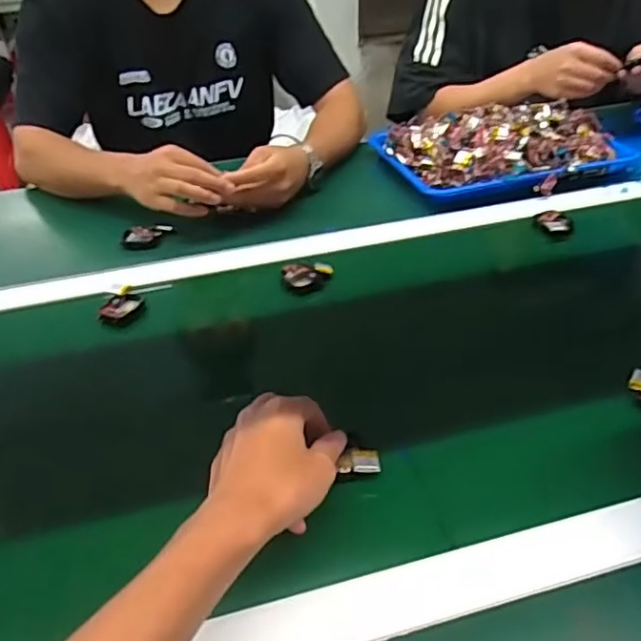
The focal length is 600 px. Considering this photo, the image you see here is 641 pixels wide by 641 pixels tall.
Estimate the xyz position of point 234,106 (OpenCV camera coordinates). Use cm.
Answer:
(-14.7, -36.5, 102.6)

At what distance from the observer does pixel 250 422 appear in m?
0.395

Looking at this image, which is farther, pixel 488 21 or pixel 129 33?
pixel 488 21

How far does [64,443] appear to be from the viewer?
888 mm

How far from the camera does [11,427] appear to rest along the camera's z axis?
0.819m

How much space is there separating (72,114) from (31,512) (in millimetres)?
628

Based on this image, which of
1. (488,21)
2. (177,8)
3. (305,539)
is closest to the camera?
(305,539)

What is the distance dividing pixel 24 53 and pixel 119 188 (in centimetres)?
32.0

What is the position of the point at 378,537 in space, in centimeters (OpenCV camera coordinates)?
(4.0, 15.1, 41.9)

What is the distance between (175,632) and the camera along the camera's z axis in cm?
27.2

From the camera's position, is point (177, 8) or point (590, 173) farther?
point (177, 8)

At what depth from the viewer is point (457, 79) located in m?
1.065

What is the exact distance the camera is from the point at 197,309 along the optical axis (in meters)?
1.028

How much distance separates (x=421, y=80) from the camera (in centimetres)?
108.4

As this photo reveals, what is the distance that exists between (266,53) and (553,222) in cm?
56.8

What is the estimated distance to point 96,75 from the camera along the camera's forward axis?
1022 millimetres

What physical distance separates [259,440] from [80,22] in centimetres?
88.7

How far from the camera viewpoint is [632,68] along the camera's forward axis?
0.887 m

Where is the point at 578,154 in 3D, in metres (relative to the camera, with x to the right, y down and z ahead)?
(0.350, -0.226, 0.816)

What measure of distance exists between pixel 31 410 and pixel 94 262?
226mm

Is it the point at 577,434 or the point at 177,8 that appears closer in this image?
the point at 577,434

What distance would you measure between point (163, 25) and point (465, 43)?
0.513 metres

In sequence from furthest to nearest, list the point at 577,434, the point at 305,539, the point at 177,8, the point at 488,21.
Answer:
the point at 488,21, the point at 177,8, the point at 577,434, the point at 305,539
